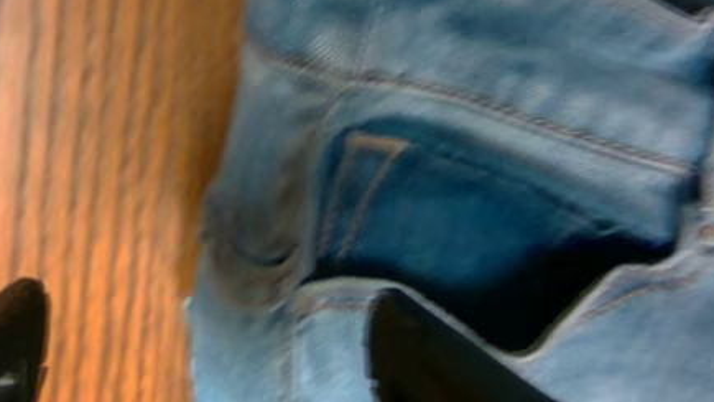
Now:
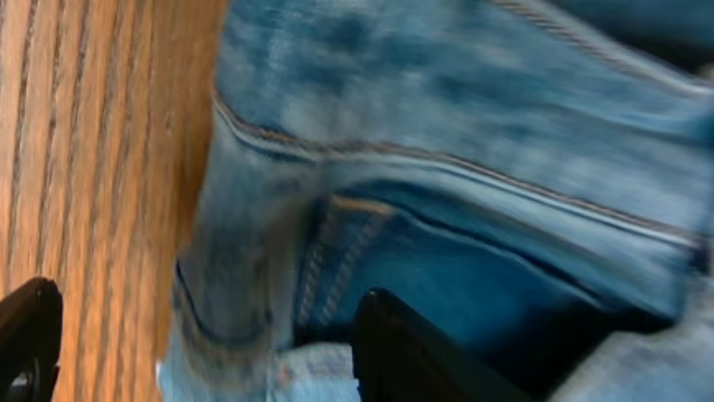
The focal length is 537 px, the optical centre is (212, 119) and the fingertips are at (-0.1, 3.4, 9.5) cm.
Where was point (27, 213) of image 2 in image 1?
[62, 159]
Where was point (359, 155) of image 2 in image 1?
[379, 86]
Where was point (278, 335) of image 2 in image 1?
[302, 265]
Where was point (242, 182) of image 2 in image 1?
[270, 110]
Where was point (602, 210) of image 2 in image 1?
[604, 142]
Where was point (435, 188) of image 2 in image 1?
[448, 123]
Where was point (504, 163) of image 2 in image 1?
[512, 98]
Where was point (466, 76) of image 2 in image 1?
[477, 13]
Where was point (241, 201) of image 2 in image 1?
[269, 129]
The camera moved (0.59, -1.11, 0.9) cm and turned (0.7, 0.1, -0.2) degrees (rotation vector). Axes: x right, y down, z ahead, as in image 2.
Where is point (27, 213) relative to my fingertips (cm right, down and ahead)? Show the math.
Same point in image 1: (62, 159)
Lens distortion: small
Corrected for the turn = (62, 159) rotated by (-0.7, -0.1, 0.2) degrees = (61, 165)
Disparity in y = 165 - 213 = -48 px
Pixels from centre = 165 - 119 = 46 px
Depth = (focal length * move down - pixels from centre * move ahead) / disparity = (537 * (-1.11) - 46 * 0.9) / (-48) = (-596.07 - 41.4) / (-48) = -637.47 / (-48) = 13.3 cm
Right of the camera = (x - centre x) * depth / focal length = (27 - 212) * 13.3 / 537 = -4.6 cm
Down from the camera = (y - centre y) * depth / focal length = (213 - 119) * 13.3 / 537 = 2.3 cm
From the fingertips = (right, down, depth) - fingertips = (-4.6, 2.3, 13.3) - (-0.1, 3.4, 9.5) = (-4.5, -1.1, 3.8) cm
Would the fingertips close on that exact spot? no
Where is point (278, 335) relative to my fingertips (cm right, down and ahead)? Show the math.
Same point in image 1: (302, 265)
Lens distortion: small
Corrected for the turn = (302, 265) rotated by (-0.7, -0.1, 0.2) degrees = (301, 272)
Disparity in y = 272 - 335 = -63 px
Pixels from centre = 272 - 119 = 153 px
Depth = (focal length * move down - pixels from centre * move ahead) / disparity = (537 * (-1.11) - 153 * 0.9) / (-63) = (-596.07 - 137.7) / (-63) = -733.77 / (-63) = 11.6 cm
Right of the camera = (x - centre x) * depth / focal length = (278 - 212) * 11.6 / 537 = 1.4 cm
Down from the camera = (y - centre y) * depth / focal length = (335 - 119) * 11.6 / 537 = 4.7 cm
From the fingertips = (right, down, depth) - fingertips = (1.4, 4.7, 11.6) - (-0.1, 3.4, 9.5) = (1.5, 1.3, 2.1) cm
Would the fingertips close on that exact spot? no
